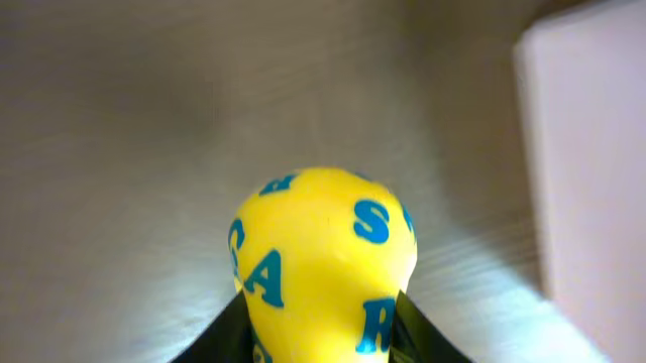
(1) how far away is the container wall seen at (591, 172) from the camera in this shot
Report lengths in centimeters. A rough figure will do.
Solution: about 19 cm
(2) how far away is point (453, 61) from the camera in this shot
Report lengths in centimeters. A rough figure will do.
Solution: about 18 cm
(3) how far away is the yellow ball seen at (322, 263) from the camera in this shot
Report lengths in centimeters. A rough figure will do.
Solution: about 7 cm
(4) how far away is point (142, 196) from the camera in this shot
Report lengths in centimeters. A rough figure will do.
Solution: about 20 cm
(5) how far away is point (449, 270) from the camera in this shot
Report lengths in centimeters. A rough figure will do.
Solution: about 22 cm
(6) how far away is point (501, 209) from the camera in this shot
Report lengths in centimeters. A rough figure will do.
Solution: about 21 cm
